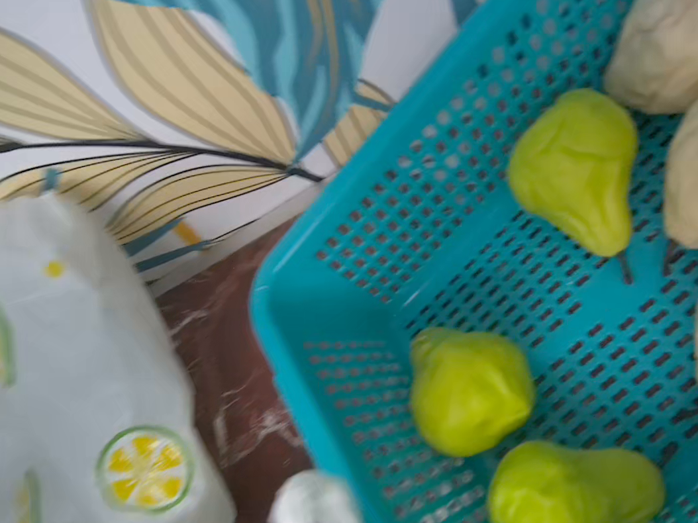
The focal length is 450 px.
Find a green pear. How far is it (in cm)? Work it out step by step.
Pixel: (579, 500)
Endpoints: (488, 508), (648, 522)
Apparent size = sqrt((648 - 488)^2 + (522 - 508)^2) = 161 px
True size ≈ 8.0 cm
Depth = focal length * true size / apparent size = 450 * 8.0 / 161 = 22.4 cm
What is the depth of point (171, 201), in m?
0.427
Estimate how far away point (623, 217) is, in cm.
25.5
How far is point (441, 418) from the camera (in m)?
0.247
